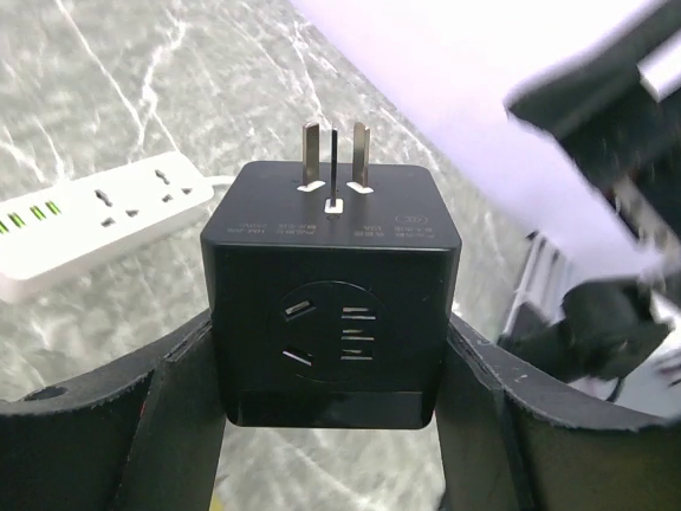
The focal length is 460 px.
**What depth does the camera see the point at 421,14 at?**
658 mm or so.

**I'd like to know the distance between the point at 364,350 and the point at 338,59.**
Somewhere around 666 mm.

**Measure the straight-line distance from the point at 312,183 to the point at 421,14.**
Approximately 632 mm.

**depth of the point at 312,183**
It's roughly 130 mm from the lens.

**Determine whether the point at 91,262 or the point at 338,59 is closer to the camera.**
The point at 91,262 is nearer.

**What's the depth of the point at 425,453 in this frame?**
About 384 mm.

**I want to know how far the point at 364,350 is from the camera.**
That's 113 mm.

